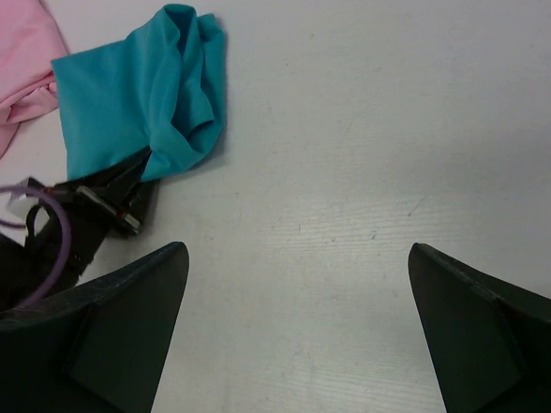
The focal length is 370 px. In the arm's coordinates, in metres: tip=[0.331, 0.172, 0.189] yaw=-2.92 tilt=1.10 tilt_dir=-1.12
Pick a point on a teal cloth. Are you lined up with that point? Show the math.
Teal cloth: pixel (148, 88)
Where the gripper would land if lowered straight down: (382, 258)
Error right in the picture ≈ -0.242 m
Error up in the picture ≈ 0.187 m
Picture right, in the arm's axes = (cos(yaw), sin(yaw)) = (cos(-2.92), sin(-2.92)) = (-0.976, -0.220)
Picture up, in the arm's axes = (-sin(yaw), cos(yaw)) = (0.220, -0.976)
Move = error right × picture right + error up × picture up = -0.242 × (-0.976, -0.220) + 0.187 × (0.220, -0.976) = (0.277, -0.129) m
Goal = tip + move = (0.331, 0.172) + (0.277, -0.129) = (0.608, 0.043) m
Distance to move = √(0.277² + (-0.129)²) = 0.306 m
Lined up (within 0.02 m)? 0.306 ≥ 0.02, so no
